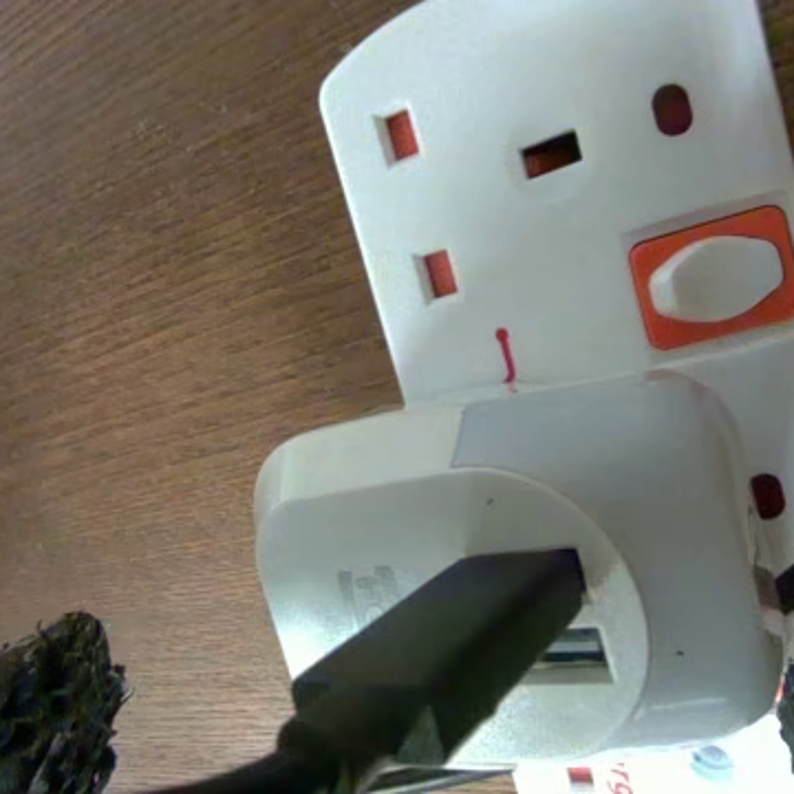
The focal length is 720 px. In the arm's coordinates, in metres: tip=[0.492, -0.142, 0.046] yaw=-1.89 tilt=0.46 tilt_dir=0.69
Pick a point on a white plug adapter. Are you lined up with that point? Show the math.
White plug adapter: at (506, 503)
Spot straight below the gripper: (561, 524)
Gap right in the image ≈ 0.010 m, ignoring height (the point only appears left of the landing spot because of the viewpoint)
Gap up in the image ≈ 0.025 m
Image right, in the arm's axes = (cos(yaw), sin(yaw)) = (cos(-1.89), sin(-1.89)) = (-0.314, -0.949)
Image up, in the arm's axes = (-sin(yaw), cos(yaw)) = (0.949, -0.314)
Move = gap right · image right + gap up · image up = 0.010 · (-0.314, -0.949) + 0.025 · (0.949, -0.314) = (0.021, -0.017) m
Goal = tip + move = (0.492, -0.142) + (0.021, -0.017) = (0.513, -0.159) m
Length of the move = √(0.021² + (-0.017)²) = 0.027 m
Lined up (within 0.02 m)? 0.027 ≥ 0.02, so no
